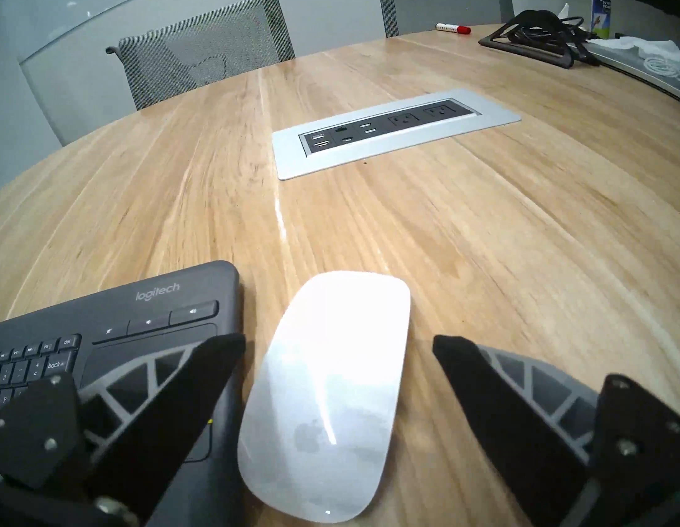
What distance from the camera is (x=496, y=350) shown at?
0.279 feet

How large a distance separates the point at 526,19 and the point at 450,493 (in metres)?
0.671

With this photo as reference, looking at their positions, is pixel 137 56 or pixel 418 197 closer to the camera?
pixel 418 197

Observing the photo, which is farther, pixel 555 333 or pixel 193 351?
pixel 555 333

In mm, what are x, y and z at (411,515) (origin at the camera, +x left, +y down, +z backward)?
(-25, 88, -93)

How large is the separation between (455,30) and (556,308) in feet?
2.694

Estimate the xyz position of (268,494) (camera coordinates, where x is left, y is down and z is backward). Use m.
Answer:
(0.025, 0.082, -0.098)

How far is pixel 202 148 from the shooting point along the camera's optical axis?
1.182 feet

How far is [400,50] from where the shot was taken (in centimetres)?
57.7

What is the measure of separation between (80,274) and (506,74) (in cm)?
55.2

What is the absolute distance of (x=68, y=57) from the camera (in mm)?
1689

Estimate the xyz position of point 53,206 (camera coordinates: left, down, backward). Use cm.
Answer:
(39.7, -7.8, -35.1)

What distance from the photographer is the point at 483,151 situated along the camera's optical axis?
0.245 metres

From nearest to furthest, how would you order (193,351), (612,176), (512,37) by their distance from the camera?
(193,351)
(612,176)
(512,37)

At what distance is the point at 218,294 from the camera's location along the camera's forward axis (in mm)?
155

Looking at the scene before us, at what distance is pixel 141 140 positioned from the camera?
1.491ft

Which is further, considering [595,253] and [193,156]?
[193,156]

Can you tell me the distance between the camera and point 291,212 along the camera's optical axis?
22.9cm

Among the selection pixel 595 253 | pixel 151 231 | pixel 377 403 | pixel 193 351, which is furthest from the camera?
pixel 151 231

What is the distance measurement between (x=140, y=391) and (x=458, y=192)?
21.3 cm

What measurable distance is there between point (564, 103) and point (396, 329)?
0.349 m

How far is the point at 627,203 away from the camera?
0.174 metres

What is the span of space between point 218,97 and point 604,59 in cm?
69.7
